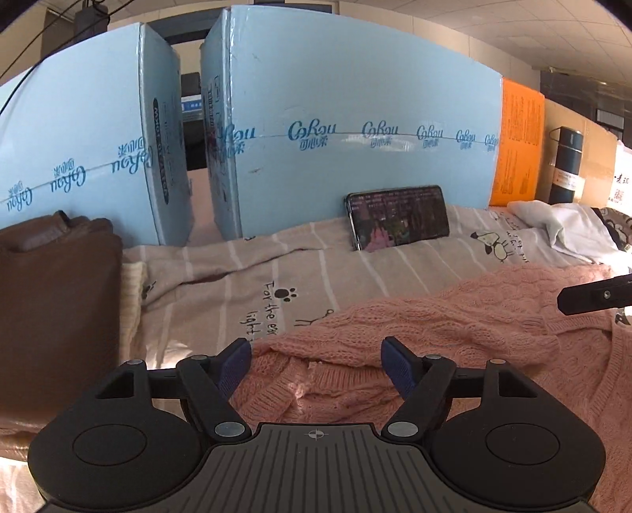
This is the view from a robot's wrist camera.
Prompt: As seen in the photo, which lies farther from the camera: pixel x=303, y=350 or pixel x=404, y=187?
Response: pixel x=404, y=187

Prompt: Which of these is closer to the viewer: pixel x=430, y=256 or pixel x=492, y=149?
Response: pixel x=430, y=256

Prompt: Tell me how far into the scene pixel x=546, y=124 sits, measured from the camera. Use inches.
Response: roughly 18.7 in

Prompt: Distance between pixel x=430, y=256 and pixel x=422, y=385 please
Use inches.
Response: roughly 10.2 in

Prompt: Given pixel x=341, y=127 and pixel x=422, y=385, return the one closer to the camera.
Response: pixel x=422, y=385

Prompt: Not the pixel distance, the real one: how far is pixel x=492, y=149 from pixel x=404, y=187, in inches?
Response: roughly 9.4 in

Prompt: What's the length of the vector from pixel x=546, y=124 to pixel x=341, y=127, in inches?
Response: roughly 22.9 in

